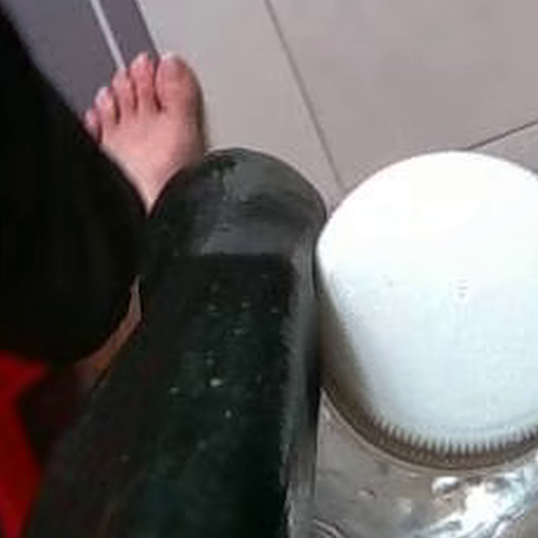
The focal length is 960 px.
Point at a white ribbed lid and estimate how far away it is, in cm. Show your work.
Pixel: (459, 269)
Opposite edges: (455, 152), (475, 459)
Apparent size = √((475 − 455)² + (459 − 152)²) = 308 px
Real size ≈ 2.7 cm
Depth = focal length × real size / apparent size = 960 × 2.7 / 308 = 8.4 cm
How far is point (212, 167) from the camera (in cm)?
9.5
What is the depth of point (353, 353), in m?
0.079
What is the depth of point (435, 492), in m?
0.097
